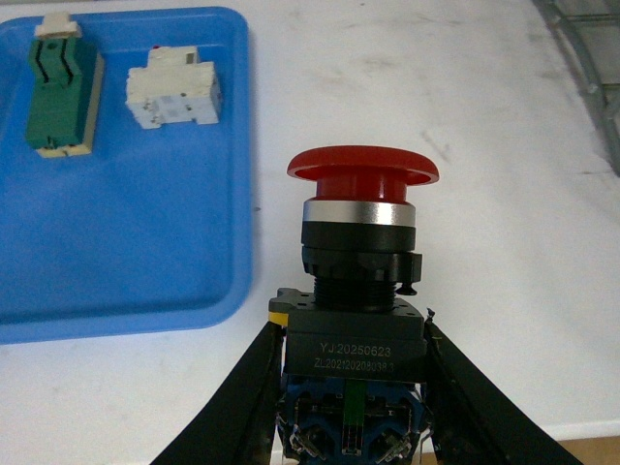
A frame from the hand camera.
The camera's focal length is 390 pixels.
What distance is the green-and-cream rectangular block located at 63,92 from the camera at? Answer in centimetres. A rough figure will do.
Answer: 34
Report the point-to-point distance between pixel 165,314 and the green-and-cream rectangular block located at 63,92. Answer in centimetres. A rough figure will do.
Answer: 22
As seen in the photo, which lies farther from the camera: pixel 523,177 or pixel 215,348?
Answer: pixel 523,177
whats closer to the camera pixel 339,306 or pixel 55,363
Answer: pixel 339,306
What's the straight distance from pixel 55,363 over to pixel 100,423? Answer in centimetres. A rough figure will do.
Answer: 6
